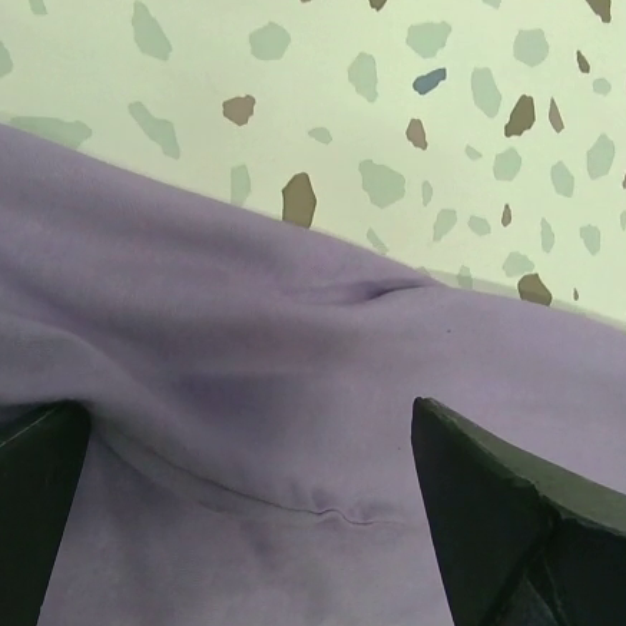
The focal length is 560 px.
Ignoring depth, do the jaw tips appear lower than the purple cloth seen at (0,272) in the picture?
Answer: Yes.
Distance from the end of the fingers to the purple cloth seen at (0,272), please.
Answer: Around 7.0 cm.
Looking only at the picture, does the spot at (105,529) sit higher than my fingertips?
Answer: No.
